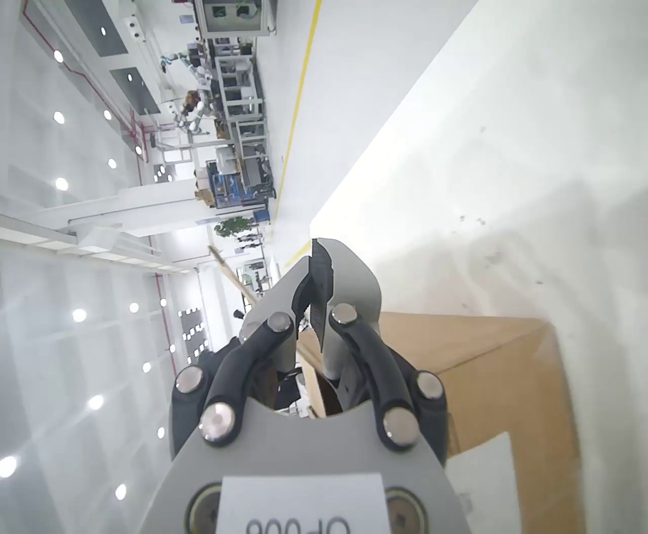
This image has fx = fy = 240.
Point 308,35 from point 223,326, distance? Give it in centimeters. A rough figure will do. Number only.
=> 754
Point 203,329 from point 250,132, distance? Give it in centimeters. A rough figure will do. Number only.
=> 583
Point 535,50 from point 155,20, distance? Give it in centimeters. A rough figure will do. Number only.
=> 688
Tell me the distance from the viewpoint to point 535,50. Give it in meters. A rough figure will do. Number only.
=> 0.13
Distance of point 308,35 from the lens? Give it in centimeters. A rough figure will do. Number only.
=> 190
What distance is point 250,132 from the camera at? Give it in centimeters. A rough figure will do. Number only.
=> 503
